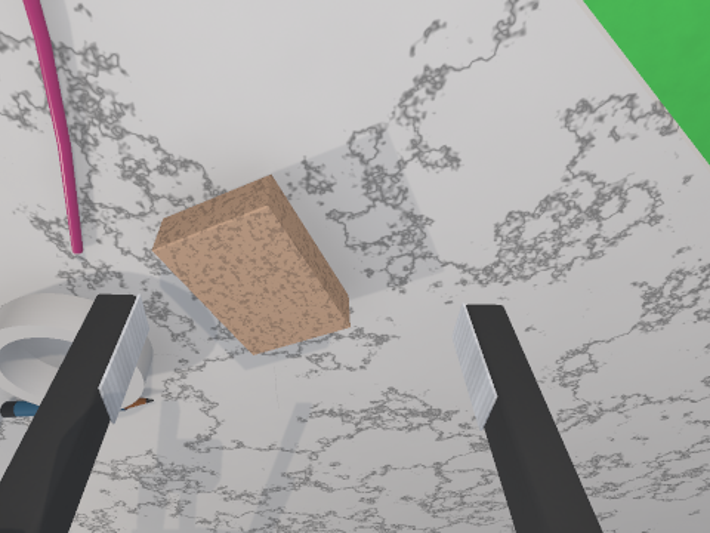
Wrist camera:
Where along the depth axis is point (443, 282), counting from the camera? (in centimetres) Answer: 28.4 cm
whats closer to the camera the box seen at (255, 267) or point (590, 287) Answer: the box seen at (255, 267)
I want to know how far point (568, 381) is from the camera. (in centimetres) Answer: 36.5 cm
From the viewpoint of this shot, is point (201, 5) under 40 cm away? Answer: yes
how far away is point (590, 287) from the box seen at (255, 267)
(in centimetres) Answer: 19.6 cm
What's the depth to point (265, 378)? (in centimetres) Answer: 34.6 cm
